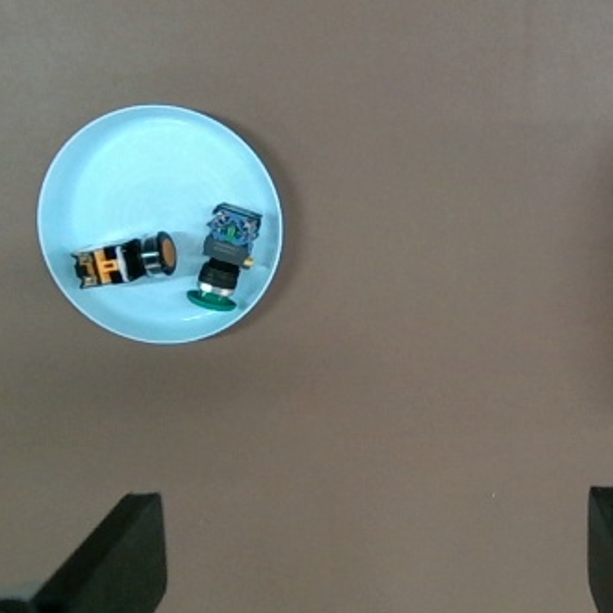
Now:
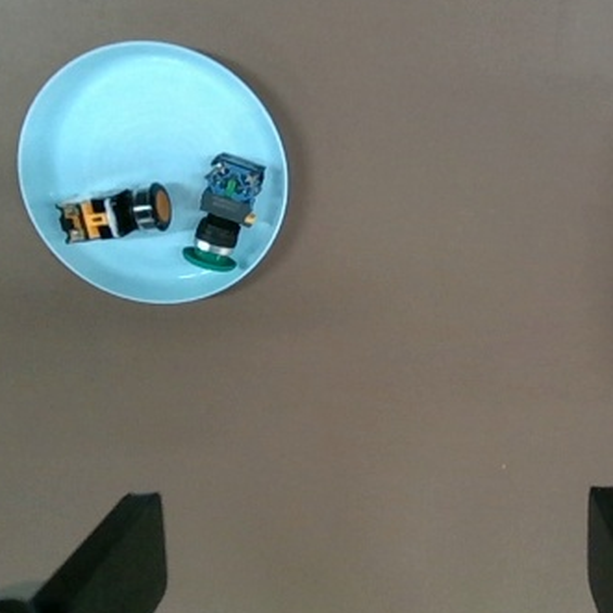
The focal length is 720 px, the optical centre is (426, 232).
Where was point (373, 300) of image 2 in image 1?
[364, 336]
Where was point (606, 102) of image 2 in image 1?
[571, 146]
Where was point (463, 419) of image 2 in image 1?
[453, 449]
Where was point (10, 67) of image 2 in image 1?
[32, 132]
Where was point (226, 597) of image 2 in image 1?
out of view
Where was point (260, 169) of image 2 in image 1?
[257, 216]
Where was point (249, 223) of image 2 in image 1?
[247, 265]
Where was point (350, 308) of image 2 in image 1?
[343, 344]
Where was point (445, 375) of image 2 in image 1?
[434, 406]
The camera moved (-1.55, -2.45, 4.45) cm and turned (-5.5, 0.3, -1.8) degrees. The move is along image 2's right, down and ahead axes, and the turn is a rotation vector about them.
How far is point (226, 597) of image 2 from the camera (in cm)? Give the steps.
In image 1: out of view, so can't triangulate
Depth by eye ≈ 60.6 cm
